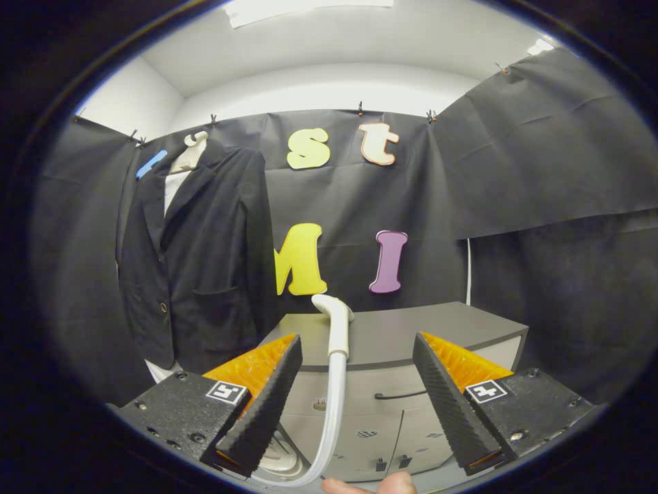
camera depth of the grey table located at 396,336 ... 372 mm.
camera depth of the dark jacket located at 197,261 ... 381 mm.
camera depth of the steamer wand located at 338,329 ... 345 mm.
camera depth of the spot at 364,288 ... 895 mm.
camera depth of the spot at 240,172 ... 441 mm.
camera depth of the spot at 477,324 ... 356 mm.
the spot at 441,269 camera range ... 867 mm.
